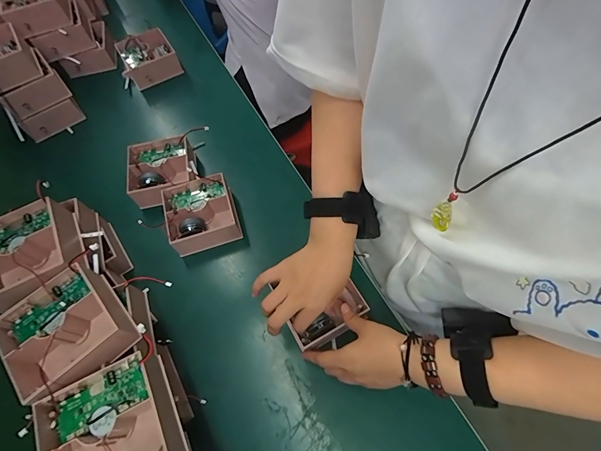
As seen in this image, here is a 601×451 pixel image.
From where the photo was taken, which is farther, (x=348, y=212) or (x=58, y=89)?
(x=58, y=89)

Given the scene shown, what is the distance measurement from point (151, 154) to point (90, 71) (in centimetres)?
31.4

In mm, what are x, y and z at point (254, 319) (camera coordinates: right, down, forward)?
(-113, 235, 846)

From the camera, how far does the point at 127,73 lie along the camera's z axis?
706 millimetres

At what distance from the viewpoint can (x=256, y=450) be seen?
40.4cm

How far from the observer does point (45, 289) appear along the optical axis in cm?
36.7

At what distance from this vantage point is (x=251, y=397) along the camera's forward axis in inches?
17.61

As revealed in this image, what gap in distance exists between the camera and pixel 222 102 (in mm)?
772

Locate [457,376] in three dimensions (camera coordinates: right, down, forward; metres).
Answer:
(0.144, 0.138, 0.306)

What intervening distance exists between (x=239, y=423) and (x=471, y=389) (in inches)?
10.93

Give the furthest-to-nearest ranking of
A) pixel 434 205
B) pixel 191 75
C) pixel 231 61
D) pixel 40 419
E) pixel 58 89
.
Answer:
pixel 231 61, pixel 191 75, pixel 58 89, pixel 40 419, pixel 434 205

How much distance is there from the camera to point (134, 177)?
0.553 metres

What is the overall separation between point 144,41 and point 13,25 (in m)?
0.211

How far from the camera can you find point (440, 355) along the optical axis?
1.041ft

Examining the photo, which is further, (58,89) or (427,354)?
(58,89)

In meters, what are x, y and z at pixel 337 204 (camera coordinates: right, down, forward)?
(0.041, -0.023, 0.367)

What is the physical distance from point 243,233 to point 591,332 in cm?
43.7

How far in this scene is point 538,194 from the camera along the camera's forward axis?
17.9 cm

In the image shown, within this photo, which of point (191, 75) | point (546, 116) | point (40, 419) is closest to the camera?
point (546, 116)

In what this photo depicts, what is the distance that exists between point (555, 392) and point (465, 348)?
0.071 meters

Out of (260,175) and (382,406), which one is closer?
(382,406)

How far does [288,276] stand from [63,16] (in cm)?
67.9

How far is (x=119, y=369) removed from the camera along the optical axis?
337 mm
